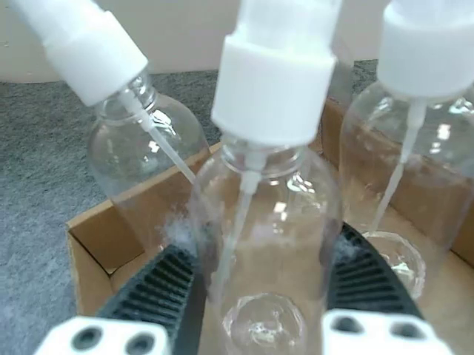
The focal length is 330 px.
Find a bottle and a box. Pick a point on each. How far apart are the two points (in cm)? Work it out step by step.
Bottle: at (265, 200), depth ≈ 7.8 cm
Box: at (107, 255), depth ≈ 17.2 cm
Gap in the image plane ≈ 8.1 cm
Depth gap = 17.2 - 7.8 = 9.4 cm
Straight-line distance = sqrt(gap in the image plane^2 + depth gap^2) = sqrt(8.1^2 + 9.4^2) = 12.4 cm
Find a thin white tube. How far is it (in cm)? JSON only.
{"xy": [132, 103], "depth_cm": 9.9}
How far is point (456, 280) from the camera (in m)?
0.145
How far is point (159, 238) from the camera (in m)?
0.123
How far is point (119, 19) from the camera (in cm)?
30.4
